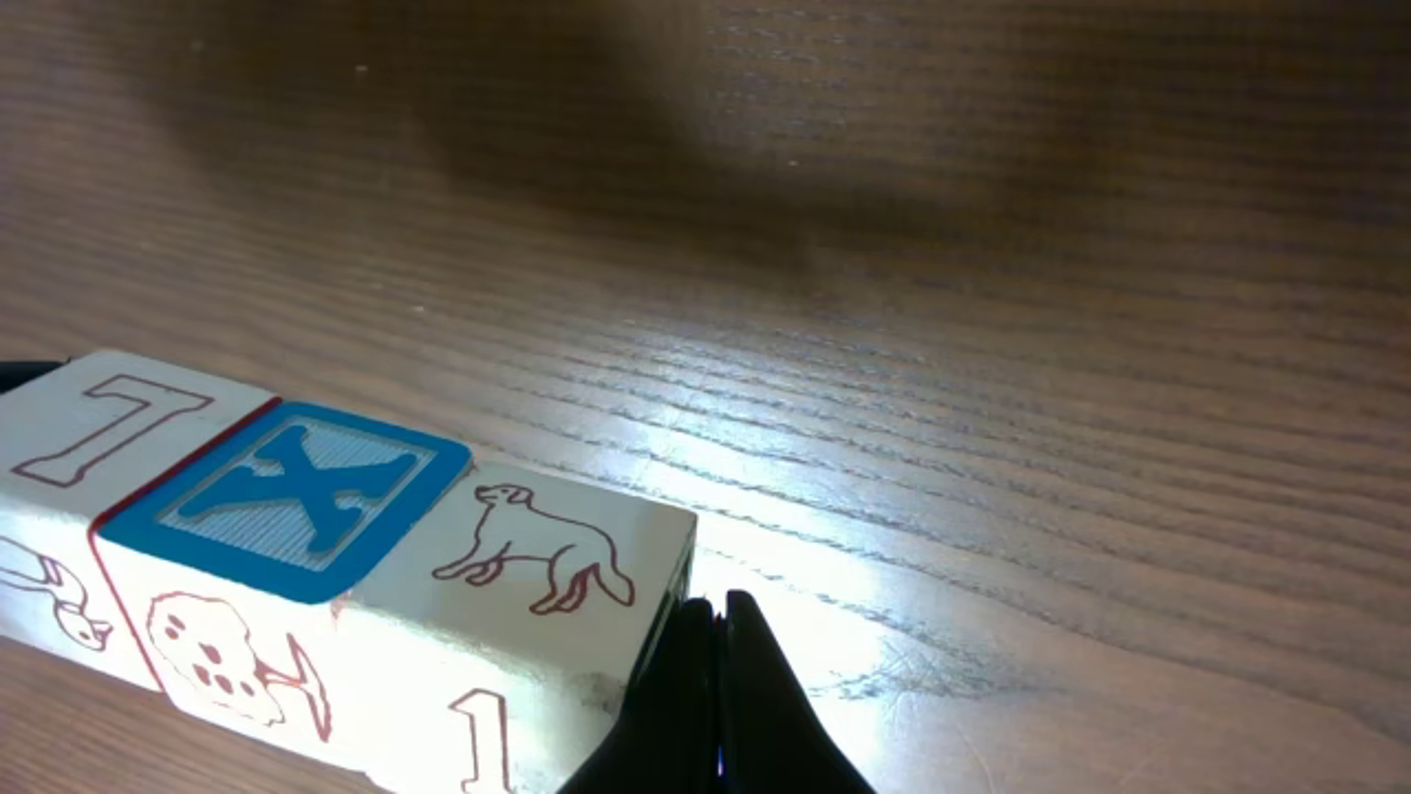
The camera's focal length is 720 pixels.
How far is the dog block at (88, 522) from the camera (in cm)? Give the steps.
Actual size ≈ 4.2 cm
Opposite edges: (41, 646), (152, 360)
Apparent size = √((152 - 41)² + (646 - 360)²) = 307 px
Depth = focal length · actual size / apparent size = 720 · 4.2 / 307 = 9.9 cm
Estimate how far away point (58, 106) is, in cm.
19.8
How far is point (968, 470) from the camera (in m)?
0.151
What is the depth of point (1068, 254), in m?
0.136
